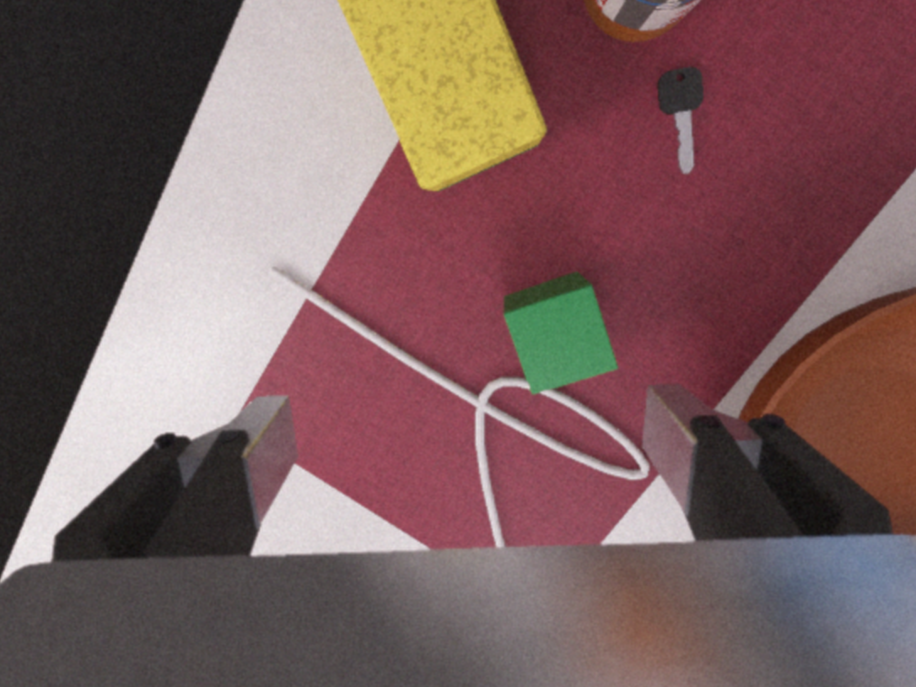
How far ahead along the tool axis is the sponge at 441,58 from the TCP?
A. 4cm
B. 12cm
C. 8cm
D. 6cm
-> C
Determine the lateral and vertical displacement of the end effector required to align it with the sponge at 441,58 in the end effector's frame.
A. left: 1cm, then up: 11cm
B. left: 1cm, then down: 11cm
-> A
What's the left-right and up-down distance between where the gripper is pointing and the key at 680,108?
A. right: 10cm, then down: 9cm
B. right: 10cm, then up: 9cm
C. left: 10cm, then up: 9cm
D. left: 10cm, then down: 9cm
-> B
